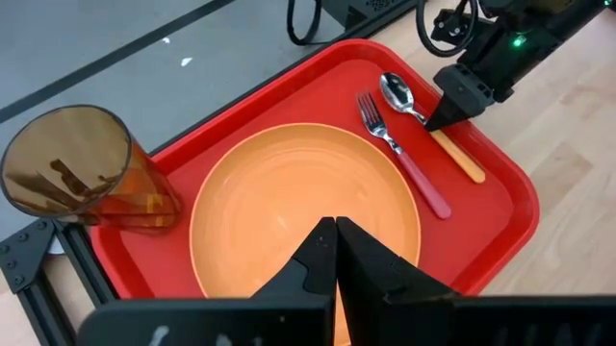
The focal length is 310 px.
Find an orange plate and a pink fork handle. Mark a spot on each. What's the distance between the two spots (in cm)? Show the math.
Orange plate: pixel (302, 172), depth ≈ 38.1 cm
Pink fork handle: pixel (435, 200), depth ≈ 38.1 cm
Difference across the image ≈ 16.6 cm
Depth difference = 38.1 - 38.1 = 0.0 cm
Distance = sqrt(difference across the image^2 + depth difference^2) = sqrt(16.6^2 + 0.0^2) = 16.6 cm
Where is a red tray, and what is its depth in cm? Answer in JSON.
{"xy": [472, 243], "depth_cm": 37.0}
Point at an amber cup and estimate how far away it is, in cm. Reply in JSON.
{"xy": [82, 177], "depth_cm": 27.5}
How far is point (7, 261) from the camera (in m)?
0.33
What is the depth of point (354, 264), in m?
0.08
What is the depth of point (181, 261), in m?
0.35
